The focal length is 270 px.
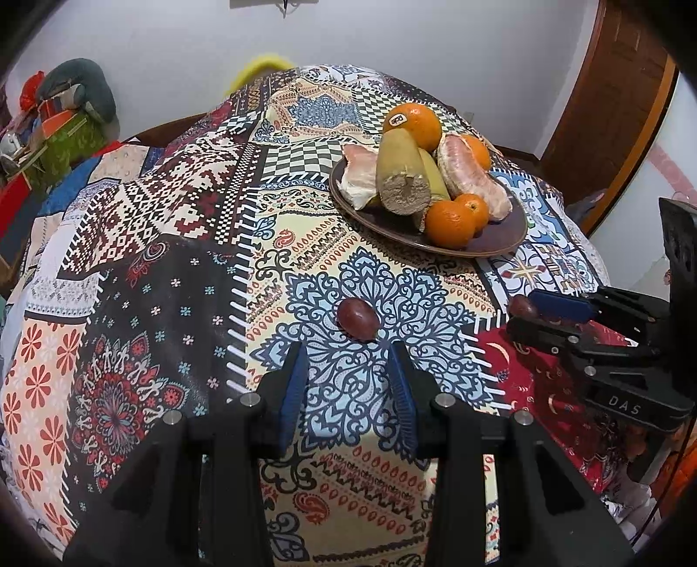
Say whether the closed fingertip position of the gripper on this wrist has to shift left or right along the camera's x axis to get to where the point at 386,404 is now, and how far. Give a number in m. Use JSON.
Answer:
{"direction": "right", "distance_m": 0.019}

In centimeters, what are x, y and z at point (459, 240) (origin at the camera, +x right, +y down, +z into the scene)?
(7.5, -2.8, 17.1)

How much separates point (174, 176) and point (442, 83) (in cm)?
162.6

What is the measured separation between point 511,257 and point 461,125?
45.3 cm

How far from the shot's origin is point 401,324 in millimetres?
162

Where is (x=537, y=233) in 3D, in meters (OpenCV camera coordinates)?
(0.202, -0.051, 0.233)

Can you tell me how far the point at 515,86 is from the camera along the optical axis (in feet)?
3.89

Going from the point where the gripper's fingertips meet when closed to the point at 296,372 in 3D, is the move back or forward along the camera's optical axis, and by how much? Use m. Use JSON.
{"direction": "back", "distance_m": 0.028}

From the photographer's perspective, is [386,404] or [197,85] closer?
[386,404]

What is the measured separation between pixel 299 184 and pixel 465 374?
0.20 metres

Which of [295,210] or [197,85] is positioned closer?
[295,210]

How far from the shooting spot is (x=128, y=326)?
0.383 feet

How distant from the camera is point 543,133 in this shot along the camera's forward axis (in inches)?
60.20

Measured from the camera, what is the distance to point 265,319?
149mm

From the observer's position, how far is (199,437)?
0.197 feet

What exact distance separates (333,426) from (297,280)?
9.2cm

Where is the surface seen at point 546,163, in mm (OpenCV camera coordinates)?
(1632, -973, 1614)

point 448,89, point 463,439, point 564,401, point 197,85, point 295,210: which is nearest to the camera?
point 463,439

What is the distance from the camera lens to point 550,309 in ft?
0.51

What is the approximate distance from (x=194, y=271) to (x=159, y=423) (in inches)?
4.37

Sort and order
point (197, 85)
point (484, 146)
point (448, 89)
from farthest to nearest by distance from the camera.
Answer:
1. point (448, 89)
2. point (197, 85)
3. point (484, 146)

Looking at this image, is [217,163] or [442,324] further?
[217,163]

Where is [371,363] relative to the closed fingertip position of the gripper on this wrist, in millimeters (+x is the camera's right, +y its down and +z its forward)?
(12, 10, 11)

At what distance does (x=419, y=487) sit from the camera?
0.312ft

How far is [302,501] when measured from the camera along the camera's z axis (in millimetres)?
88

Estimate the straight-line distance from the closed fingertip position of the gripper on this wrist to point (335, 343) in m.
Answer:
0.02

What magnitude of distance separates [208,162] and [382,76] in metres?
0.51
